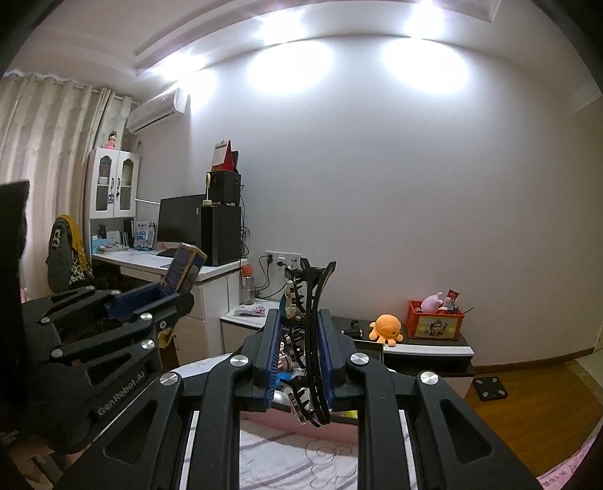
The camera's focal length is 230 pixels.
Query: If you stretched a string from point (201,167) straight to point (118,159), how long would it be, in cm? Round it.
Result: About 105 centimetres
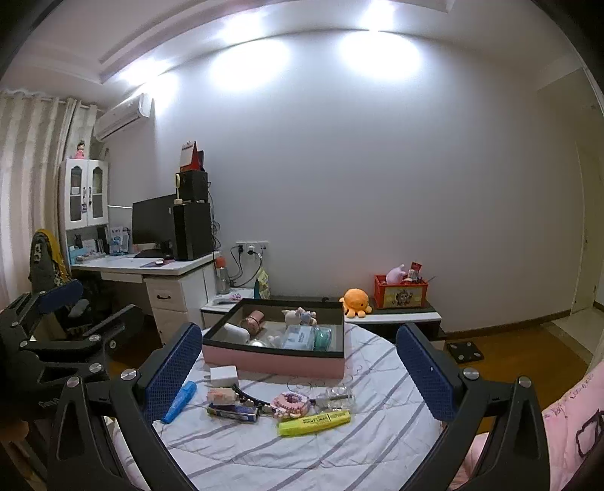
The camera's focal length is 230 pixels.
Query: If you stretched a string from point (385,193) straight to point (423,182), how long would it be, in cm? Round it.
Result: About 29 centimetres
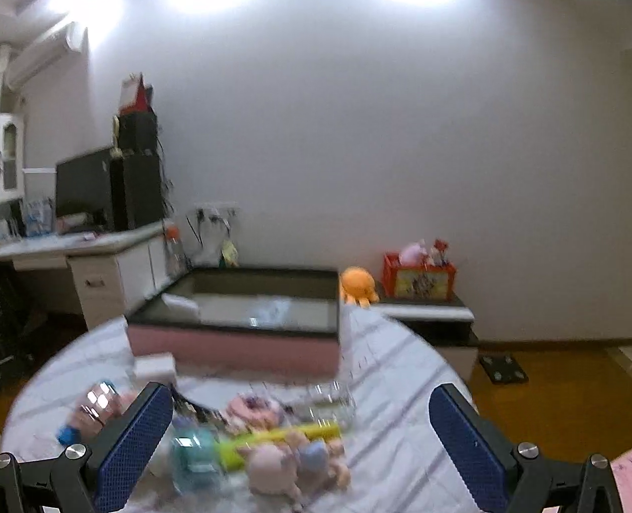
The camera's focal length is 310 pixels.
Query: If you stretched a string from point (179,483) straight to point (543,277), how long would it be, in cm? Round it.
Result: About 199 centimetres
